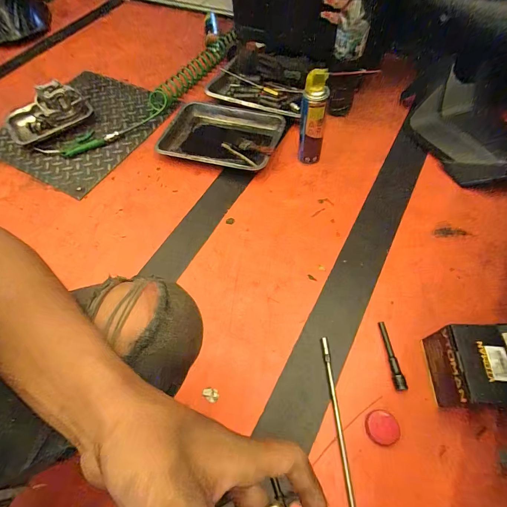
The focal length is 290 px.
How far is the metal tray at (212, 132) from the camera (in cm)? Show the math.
Edge pixels: (167, 126), (276, 146)
Actual span ~ 34.6 cm
Span in the image = sqrt((276 - 167)**2 + (146 - 126)**2) = 111 px
Depth = focal length * actual span / span in the image = 290 * 34.6 / 111 = 90.4 cm
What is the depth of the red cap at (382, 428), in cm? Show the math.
Edge pixels: (382, 410), (382, 446)
Actual span ~ 6.2 cm
Span in the image = 446 - 410 = 36 px
Depth = focal length * actual span / span in the image = 290 * 6.2 / 36 = 49.9 cm
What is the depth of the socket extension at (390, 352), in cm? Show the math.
Edge pixels: (379, 321), (402, 391)
Actual span ~ 14.0 cm
Span in the image = sqrt((402 - 379)**2 + (391 - 321)**2) = 74 px
Depth = focal length * actual span / span in the image = 290 * 14.0 / 74 = 54.9 cm
